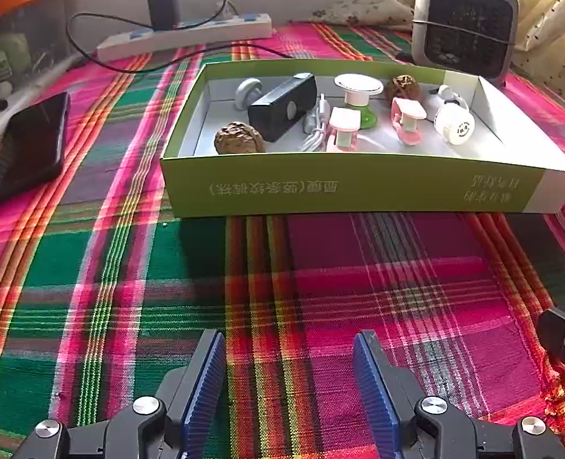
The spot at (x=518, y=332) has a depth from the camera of 12.3 centimeters.
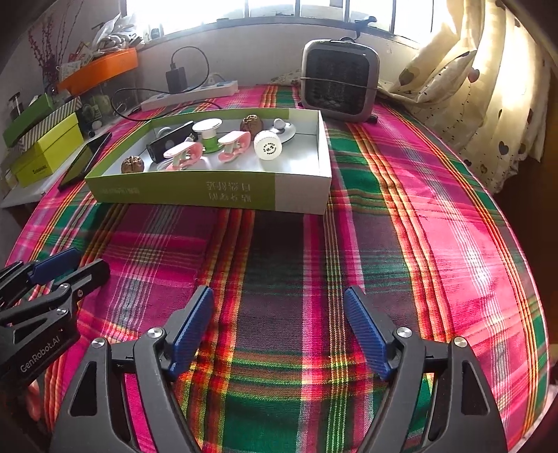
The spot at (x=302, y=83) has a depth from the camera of 27.2 centimeters.
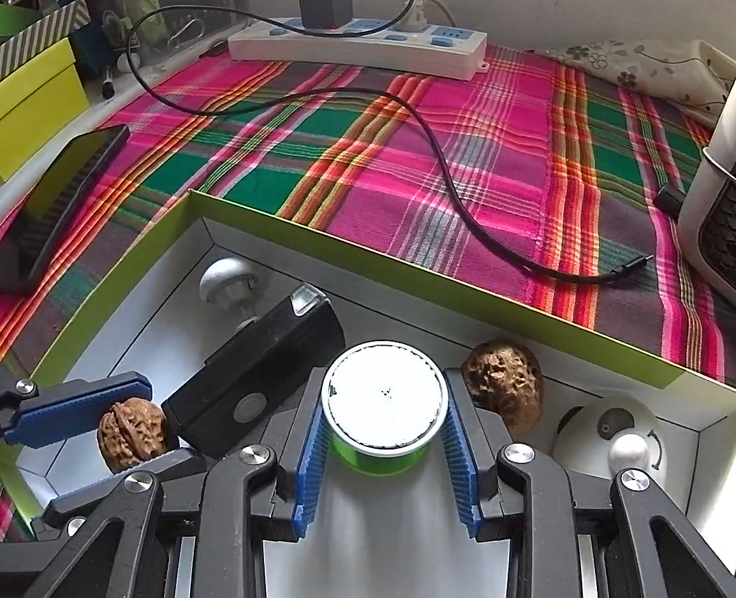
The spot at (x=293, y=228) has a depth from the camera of 13.8 centimeters.
